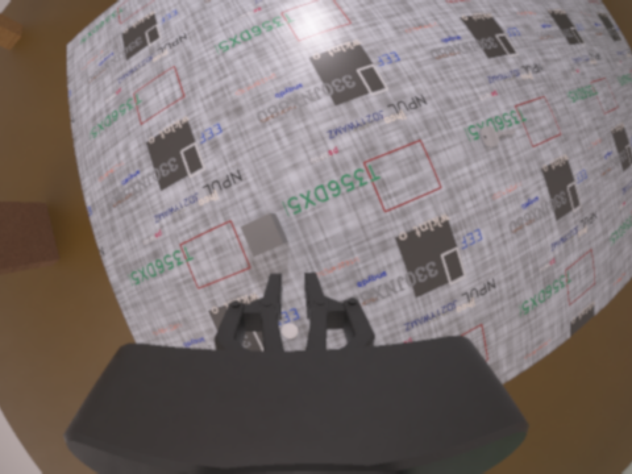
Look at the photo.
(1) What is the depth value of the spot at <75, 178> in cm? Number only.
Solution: 109.9
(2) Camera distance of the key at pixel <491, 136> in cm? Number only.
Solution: 26.8
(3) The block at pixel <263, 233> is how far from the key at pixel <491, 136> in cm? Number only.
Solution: 27.6
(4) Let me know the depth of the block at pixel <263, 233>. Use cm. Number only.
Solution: 25.8
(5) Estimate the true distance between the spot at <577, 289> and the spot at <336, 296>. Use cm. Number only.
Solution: 35.3
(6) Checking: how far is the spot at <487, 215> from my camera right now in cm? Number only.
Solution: 27.7
